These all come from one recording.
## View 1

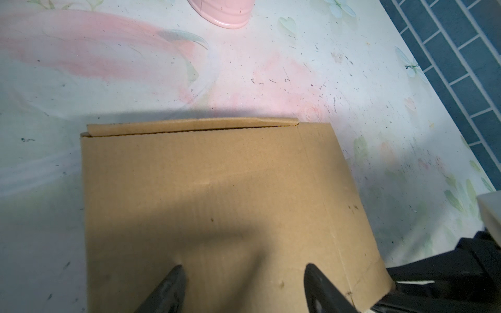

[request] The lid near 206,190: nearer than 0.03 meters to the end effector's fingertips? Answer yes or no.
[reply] no
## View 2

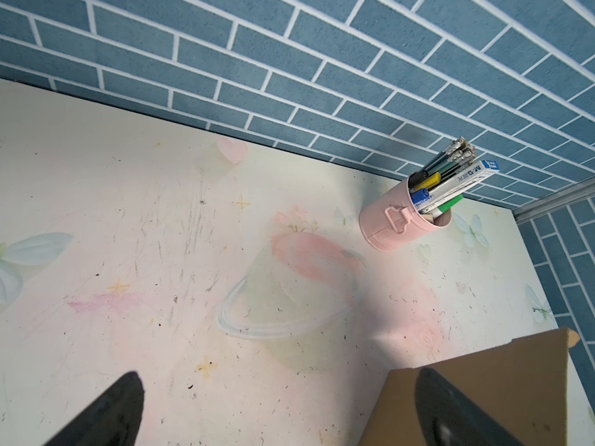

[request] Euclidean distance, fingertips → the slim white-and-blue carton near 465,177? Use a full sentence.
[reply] The slim white-and-blue carton near 465,177 is located 0.411 meters from the end effector's fingertips.
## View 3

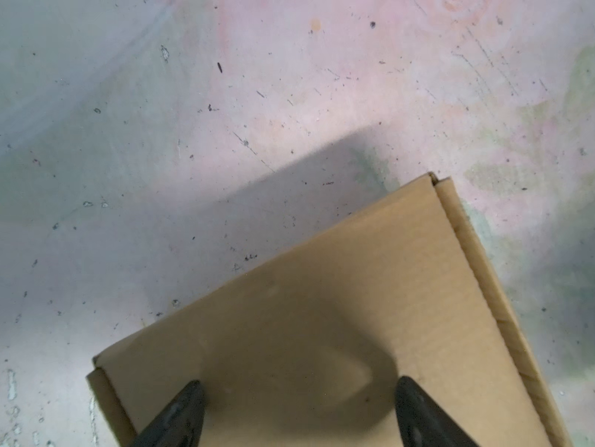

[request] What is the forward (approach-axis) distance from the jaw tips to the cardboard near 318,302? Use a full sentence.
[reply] In the pointing direction, the distance still to close between the jaws and the cardboard near 318,302 is 0.012 meters.
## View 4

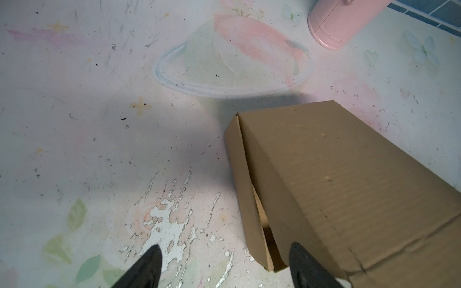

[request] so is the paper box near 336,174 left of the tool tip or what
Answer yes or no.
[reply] no
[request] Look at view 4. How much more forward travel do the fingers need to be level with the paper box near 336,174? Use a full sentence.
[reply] The along-axis distance from the fingertips to the paper box near 336,174 works out to 0.071 meters.
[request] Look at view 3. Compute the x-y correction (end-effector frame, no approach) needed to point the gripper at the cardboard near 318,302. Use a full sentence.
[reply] To aim the arm at the cardboard near 318,302, jog it 0.008 meters right and 0.028 meters up.
